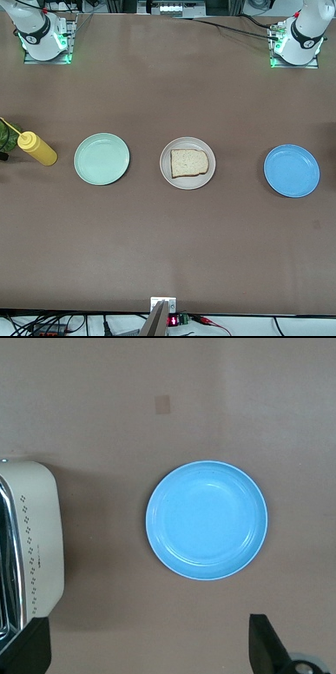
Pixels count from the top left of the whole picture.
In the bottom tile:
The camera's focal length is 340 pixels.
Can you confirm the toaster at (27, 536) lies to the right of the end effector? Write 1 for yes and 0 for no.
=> 0
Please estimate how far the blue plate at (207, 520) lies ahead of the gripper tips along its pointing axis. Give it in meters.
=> 0.396 m or so.
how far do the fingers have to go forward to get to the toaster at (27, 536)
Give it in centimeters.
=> The toaster at (27, 536): 24.3 cm.
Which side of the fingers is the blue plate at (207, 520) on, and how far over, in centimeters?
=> 6.6 cm to the right, roughly.
